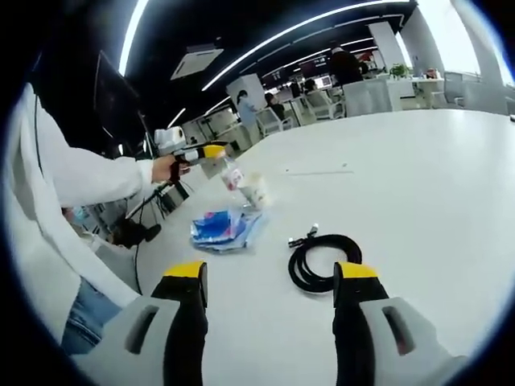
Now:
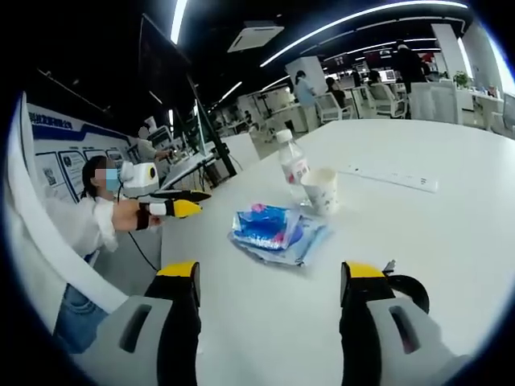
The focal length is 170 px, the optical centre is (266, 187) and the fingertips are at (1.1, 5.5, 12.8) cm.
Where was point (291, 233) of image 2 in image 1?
[236, 226]
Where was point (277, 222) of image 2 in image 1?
[224, 220]
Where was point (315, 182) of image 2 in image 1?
[248, 184]
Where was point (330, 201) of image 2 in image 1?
[263, 196]
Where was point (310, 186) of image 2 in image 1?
[243, 187]
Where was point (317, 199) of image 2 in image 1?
[252, 197]
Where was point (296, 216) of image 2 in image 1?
[239, 214]
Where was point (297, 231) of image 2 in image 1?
[241, 224]
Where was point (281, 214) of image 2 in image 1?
[226, 214]
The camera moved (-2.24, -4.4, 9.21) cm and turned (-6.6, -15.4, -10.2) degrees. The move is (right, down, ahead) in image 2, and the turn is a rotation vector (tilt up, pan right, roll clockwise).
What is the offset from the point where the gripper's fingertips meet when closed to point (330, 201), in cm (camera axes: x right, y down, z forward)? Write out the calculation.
Same point in image 1: (263, 196)
Lens distortion: too large to triangulate
Estimated depth ≈ 31.6 cm
Right of the camera ≈ 12.4 cm
Down from the camera ≈ 2.7 cm
Offset = (right, down, depth) - fingertips = (12.4, 2.7, 31.6) - (1.1, 5.5, 12.8) = (11.3, -2.8, 18.8) cm
Between the fingers? no
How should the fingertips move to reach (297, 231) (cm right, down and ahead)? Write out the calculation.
Same point in image 1: (241, 224)
Lens distortion: small
Without the rotation = (241, 224) rotated by (6.6, 15.4, 10.2) degrees = (283, 203)
Disparity in y = 203 - 231 = -28 px
Pixels from centre = 203 - 187 = 16 px
Depth = (focal length · move down - pixels from centre · move ahead) / disparity = (170 · (-4.4) - 16 · 9.21) / (-28) = (-748 - 147.36) / (-28) = -895.36 / (-28) = 32.0 cm
Right of the camera ≈ 6.0 cm
Down from the camera ≈ 8.5 cm
Offset = (right, down, depth) - fingertips = (6.0, 8.5, 32.0) - (1.1, 5.5, 12.8) = (4.9, 3.0, 19.2) cm
Between the fingers? no
